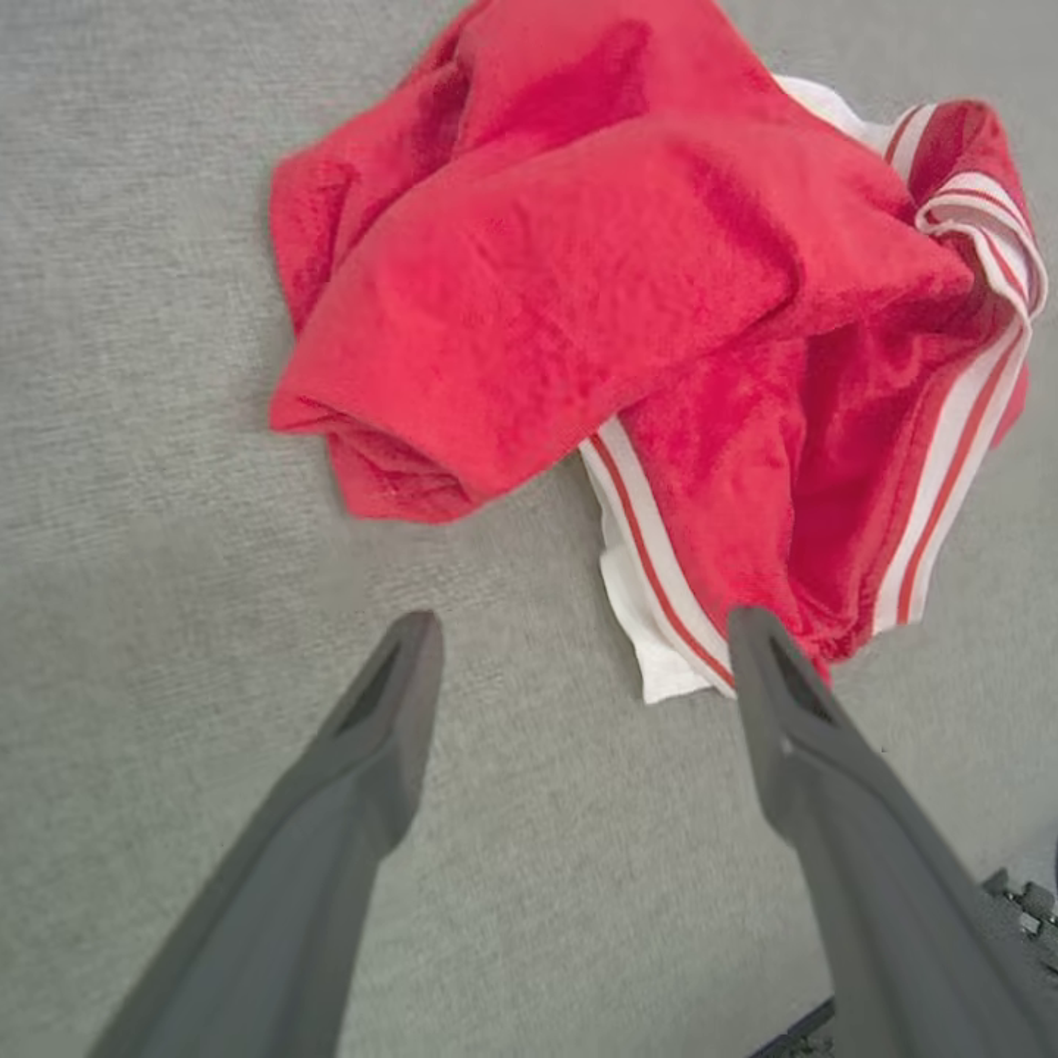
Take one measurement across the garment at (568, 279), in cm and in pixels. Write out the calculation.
True size ~ 20.9 cm
Opposite edges: (306, 151), (971, 477)
Apparent size = sqrt((971 - 306)**2 + (477 - 151)**2) = 741 px
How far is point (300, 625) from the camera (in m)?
0.188
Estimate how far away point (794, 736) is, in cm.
7.9
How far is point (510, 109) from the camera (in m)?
0.199
